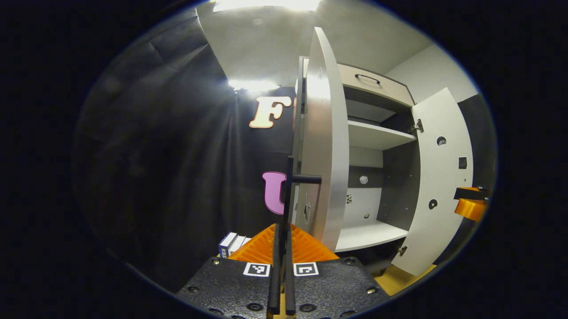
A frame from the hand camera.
**Question:** From where this photo was taken, how far away is the point at (x=355, y=193) (millimeters)? Return JSON.
**Answer:** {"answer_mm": 650}

**Question:** Is the point at (x=267, y=133) in excess of 500 mm from the lens? Return JSON.
**Answer:** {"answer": true}

**Question:** Tell me the depth offset from the point at (x=363, y=107) to the point at (x=254, y=165). Give it in millimeters. Return JSON.
**Answer:** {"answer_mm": 408}

